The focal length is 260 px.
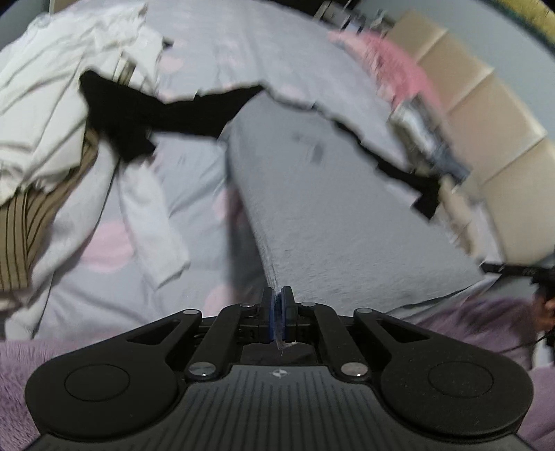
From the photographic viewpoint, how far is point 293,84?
2.072 feet

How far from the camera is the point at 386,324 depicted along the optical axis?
0.085 metres

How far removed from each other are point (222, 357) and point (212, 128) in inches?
16.11

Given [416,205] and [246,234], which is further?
[416,205]

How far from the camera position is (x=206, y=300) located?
0.977 ft

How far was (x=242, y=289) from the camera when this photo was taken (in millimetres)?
323

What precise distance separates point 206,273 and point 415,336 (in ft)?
0.907

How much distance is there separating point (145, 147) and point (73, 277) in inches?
7.81

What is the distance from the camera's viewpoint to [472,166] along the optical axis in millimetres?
1037

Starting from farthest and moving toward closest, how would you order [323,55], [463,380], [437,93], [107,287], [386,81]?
[437,93] → [386,81] → [323,55] → [107,287] → [463,380]

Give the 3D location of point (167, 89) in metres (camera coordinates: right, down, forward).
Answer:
(-0.222, -0.278, 0.416)

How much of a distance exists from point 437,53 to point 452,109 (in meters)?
0.428

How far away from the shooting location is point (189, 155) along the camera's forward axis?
0.373m

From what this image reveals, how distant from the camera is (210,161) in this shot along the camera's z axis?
387 mm

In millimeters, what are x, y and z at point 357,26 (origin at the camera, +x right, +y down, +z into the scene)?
(576, -1548, 1436)

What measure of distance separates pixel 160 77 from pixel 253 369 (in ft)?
1.846

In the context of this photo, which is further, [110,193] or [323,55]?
[323,55]

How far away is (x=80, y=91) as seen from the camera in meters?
0.229

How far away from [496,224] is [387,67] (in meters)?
0.936

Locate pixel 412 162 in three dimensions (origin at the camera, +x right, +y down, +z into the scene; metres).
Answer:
(0.402, -0.211, 0.698)

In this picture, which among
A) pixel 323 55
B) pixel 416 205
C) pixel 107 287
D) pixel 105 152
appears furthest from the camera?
pixel 323 55

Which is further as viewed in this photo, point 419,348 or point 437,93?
point 437,93

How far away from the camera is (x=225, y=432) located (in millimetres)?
39
